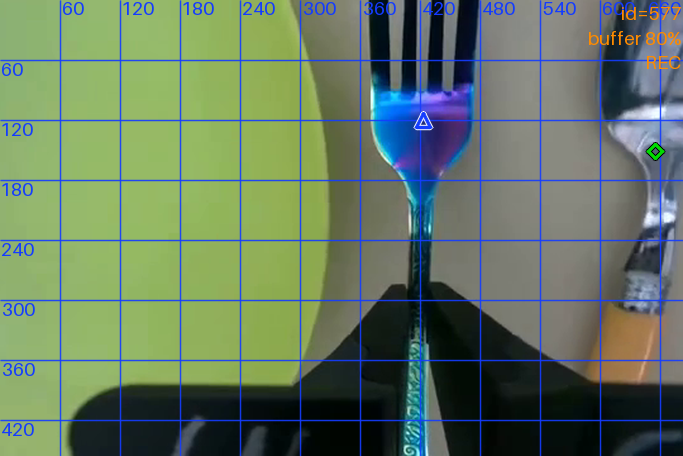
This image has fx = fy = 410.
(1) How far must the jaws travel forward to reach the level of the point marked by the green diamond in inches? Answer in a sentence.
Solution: I'd say 0.3 in.
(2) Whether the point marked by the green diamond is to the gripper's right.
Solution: Yes
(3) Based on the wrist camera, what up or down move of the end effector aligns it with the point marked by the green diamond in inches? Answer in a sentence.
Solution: You need 1.5 in up.
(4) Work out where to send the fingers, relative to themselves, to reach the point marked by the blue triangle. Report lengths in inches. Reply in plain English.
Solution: 0.1 in to the right, 1.8 in up and 0.2 in forward in the gripper frame.
